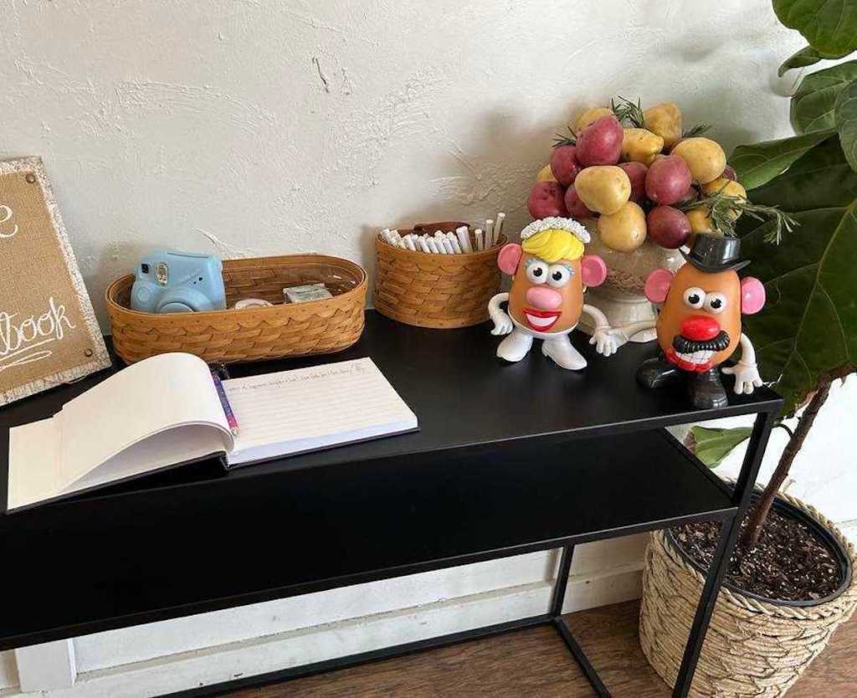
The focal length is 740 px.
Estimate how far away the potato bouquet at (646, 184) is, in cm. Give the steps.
Edges: (558, 135), (795, 229)
Real span parallel to the image plane ~ 34.0 cm
Apparent span = sqrt((795 - 558)**2 + (229 - 135)**2) = 255 px
Depth = focal length * real span / apparent span = 740 * 34.0 / 255 = 98.7 cm
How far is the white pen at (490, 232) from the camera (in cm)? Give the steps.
Edges: (489, 219), (488, 249)
Real span parallel to the image plane ~ 4.5 cm
Apparent span = sqrt((489 - 488)**2 + (249 - 219)**2) = 30 px
Depth = focal length * real span / apparent span = 740 * 4.5 / 30 = 111.0 cm
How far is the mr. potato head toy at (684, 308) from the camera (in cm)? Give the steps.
Edges: (699, 233), (699, 409)
Real span parallel to the image plane ~ 21.8 cm
Apparent span = 409 - 233 = 176 px
Depth = focal length * real span / apparent span = 740 * 21.8 / 176 = 91.7 cm
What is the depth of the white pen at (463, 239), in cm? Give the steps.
Edges: (461, 226), (466, 254)
Real span parallel to the image plane ~ 4.2 cm
Apparent span = sqrt((466 - 461)**2 + (254 - 226)**2) = 28 px
Depth = focal length * real span / apparent span = 740 * 4.2 / 28 = 111.0 cm
